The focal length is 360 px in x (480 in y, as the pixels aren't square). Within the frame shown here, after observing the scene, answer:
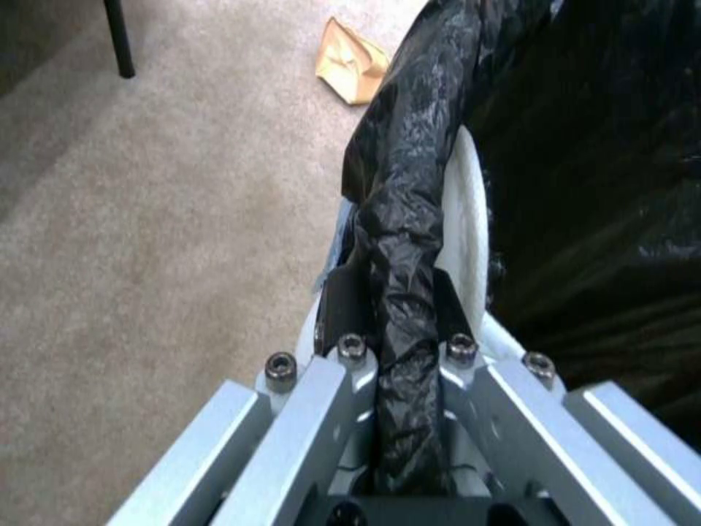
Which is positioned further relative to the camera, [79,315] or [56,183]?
[56,183]

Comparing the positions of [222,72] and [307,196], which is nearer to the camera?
[307,196]

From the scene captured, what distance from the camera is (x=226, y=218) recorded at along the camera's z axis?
0.547 m

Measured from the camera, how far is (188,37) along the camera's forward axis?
72.5 cm

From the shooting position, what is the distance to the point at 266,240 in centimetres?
54.6

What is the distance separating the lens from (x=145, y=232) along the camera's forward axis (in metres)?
0.501

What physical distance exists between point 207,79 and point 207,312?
15.06 inches

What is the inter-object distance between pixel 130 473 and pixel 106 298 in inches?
6.65

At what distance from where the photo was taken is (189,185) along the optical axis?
1.828 ft

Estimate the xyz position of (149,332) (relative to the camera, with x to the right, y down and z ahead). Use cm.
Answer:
(-24.7, 6.4, 44.1)

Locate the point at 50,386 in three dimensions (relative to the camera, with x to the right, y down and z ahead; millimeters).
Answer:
(-325, 101, 389)

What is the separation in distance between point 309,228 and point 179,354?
0.782 ft

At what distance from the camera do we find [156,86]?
0.638 metres

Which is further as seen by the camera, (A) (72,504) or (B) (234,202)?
(B) (234,202)

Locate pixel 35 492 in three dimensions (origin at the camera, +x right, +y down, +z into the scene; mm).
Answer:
(-304, 167, 346)

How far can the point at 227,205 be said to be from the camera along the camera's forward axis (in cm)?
55.8

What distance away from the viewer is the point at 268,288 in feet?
1.674

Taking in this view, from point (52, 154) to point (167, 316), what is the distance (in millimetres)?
272

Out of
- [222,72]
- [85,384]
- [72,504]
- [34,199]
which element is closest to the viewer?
[72,504]

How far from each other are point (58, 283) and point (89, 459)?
0.576ft

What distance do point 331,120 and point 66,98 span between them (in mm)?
443

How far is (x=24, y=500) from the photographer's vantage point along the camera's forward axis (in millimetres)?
342

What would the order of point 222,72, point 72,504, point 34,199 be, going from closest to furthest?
point 72,504 → point 34,199 → point 222,72
